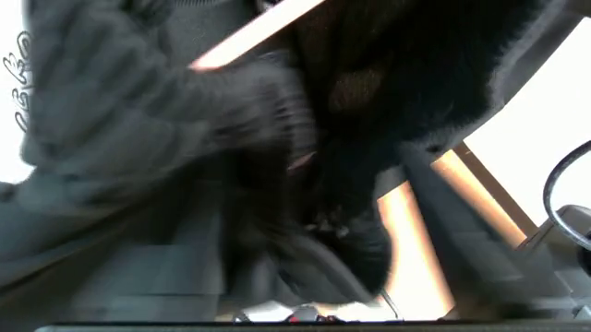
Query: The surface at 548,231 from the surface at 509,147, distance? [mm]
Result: about 1027 mm
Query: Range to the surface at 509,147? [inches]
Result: about 49.9 in
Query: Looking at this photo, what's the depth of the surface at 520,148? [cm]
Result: about 123.5 cm
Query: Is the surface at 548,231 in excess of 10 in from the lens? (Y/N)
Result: Y
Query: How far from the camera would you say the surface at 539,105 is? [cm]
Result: about 108.9 cm
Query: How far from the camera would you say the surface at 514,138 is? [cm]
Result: about 123.0 cm
